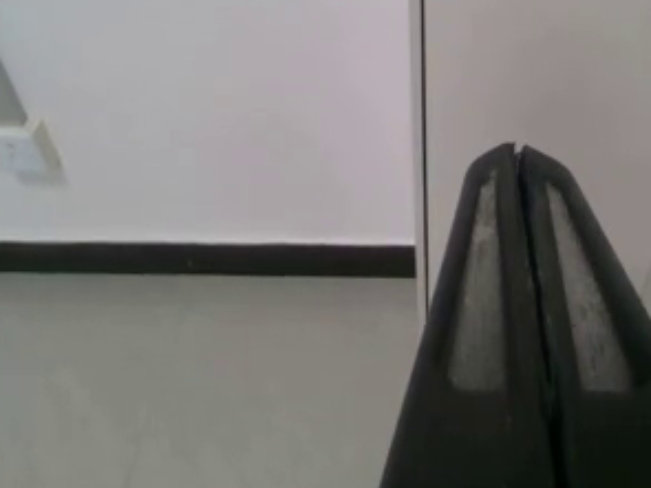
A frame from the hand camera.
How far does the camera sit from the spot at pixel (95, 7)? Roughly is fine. 99 cm
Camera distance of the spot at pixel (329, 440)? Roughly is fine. 111 cm
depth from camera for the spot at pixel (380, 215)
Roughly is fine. 120 cm
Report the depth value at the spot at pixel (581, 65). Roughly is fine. 61 cm
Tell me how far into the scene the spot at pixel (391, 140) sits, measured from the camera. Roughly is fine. 108 cm
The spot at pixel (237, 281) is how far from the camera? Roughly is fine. 132 cm
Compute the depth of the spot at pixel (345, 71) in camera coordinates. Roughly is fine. 100 cm
